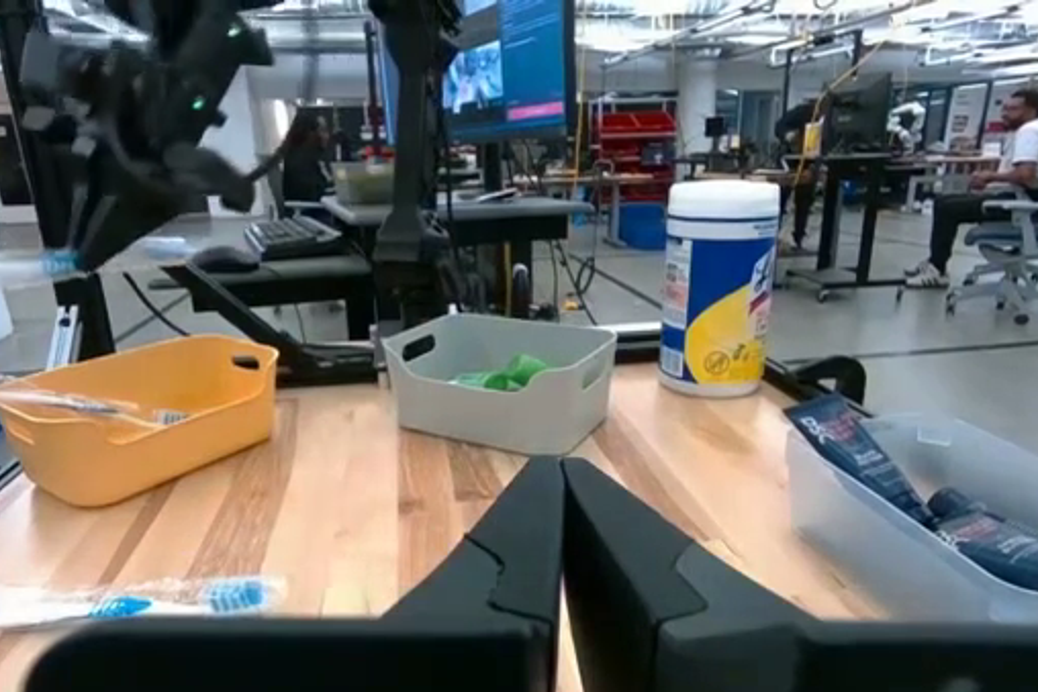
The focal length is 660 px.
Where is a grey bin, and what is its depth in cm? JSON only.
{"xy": [534, 419], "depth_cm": 55.4}
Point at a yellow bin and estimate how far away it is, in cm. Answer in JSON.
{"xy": [95, 460], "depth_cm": 47.9}
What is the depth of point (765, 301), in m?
0.664
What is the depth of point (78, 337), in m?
0.685
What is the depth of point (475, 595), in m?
0.061
